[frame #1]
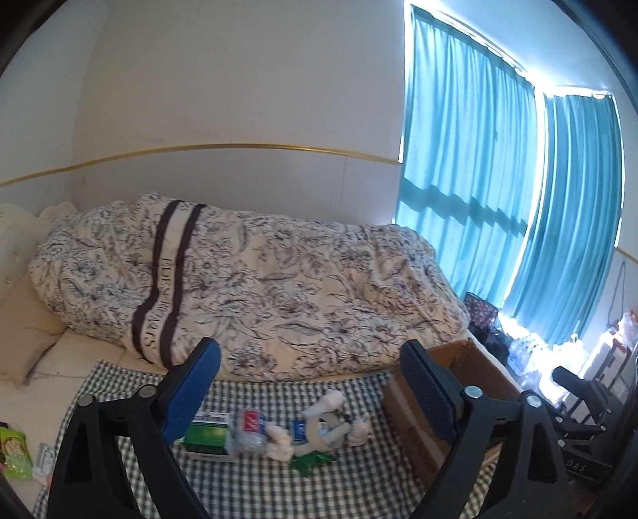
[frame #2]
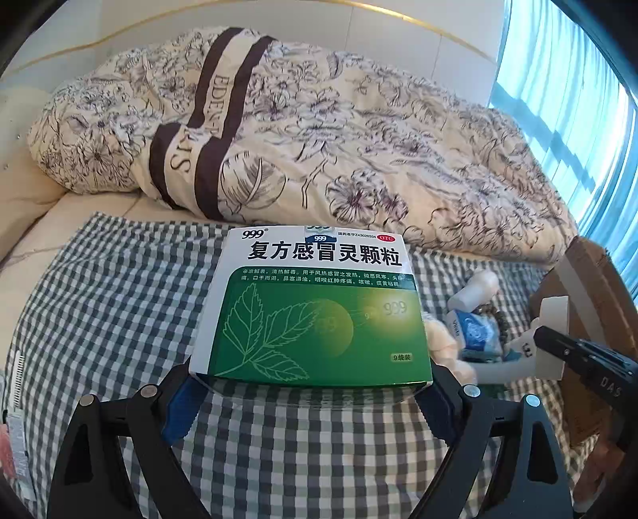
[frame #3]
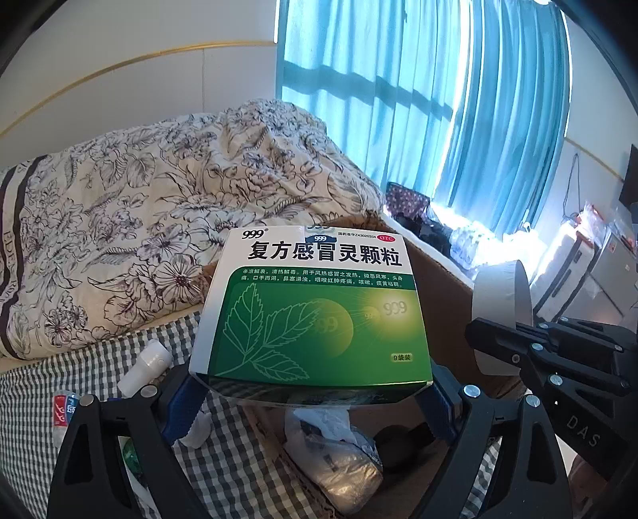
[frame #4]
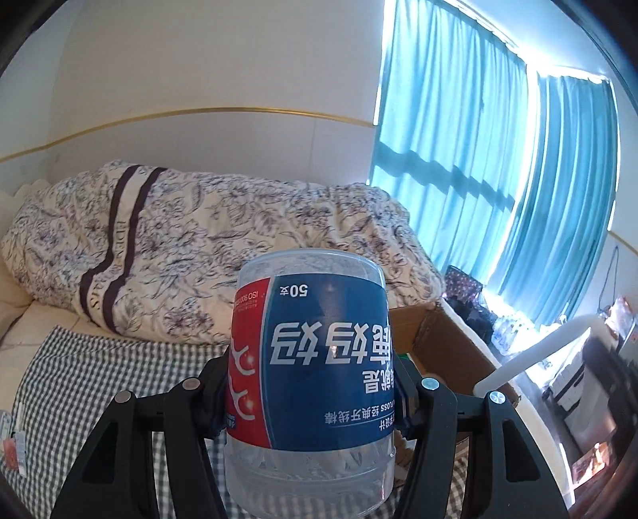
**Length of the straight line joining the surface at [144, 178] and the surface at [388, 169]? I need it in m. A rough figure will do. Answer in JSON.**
{"result_m": 1.25}

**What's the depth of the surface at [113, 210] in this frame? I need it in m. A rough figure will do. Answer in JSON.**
{"result_m": 0.59}

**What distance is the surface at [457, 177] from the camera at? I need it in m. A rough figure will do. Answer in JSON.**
{"result_m": 1.37}

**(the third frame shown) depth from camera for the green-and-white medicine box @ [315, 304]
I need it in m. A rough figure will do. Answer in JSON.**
{"result_m": 0.09}

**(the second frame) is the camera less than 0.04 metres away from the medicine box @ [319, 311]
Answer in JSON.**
{"result": false}

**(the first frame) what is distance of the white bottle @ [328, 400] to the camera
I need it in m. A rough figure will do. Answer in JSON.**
{"result_m": 0.48}

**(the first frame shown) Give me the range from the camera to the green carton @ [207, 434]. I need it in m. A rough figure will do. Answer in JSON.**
{"result_m": 0.34}

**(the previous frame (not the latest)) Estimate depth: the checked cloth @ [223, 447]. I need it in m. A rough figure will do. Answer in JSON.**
{"result_m": 0.22}

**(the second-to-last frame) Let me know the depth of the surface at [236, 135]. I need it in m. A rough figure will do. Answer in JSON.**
{"result_m": 0.49}

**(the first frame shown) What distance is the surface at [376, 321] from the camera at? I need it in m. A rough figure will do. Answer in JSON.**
{"result_m": 0.66}

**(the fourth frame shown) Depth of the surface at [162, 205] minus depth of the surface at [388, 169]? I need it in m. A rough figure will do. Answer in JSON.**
{"result_m": -0.64}

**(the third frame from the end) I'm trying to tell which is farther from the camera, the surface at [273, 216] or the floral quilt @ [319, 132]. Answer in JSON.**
{"result": "floral quilt @ [319, 132]"}

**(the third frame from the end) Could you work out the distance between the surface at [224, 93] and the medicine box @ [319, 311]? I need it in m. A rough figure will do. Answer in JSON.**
{"result_m": 0.55}

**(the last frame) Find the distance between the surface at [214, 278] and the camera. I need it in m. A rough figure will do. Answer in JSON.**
{"result_m": 0.58}

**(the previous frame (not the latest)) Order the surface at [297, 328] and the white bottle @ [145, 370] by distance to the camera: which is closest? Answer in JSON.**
{"result": "surface at [297, 328]"}

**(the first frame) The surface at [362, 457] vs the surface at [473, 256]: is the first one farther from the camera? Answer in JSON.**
{"result": false}

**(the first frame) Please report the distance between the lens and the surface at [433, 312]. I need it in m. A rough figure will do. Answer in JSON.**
{"result_m": 0.66}

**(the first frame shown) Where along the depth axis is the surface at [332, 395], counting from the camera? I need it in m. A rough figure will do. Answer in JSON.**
{"result_m": 0.50}

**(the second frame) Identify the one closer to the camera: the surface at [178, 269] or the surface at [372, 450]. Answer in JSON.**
{"result": "surface at [372, 450]"}

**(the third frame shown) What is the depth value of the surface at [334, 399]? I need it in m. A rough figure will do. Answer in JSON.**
{"result_m": 0.08}

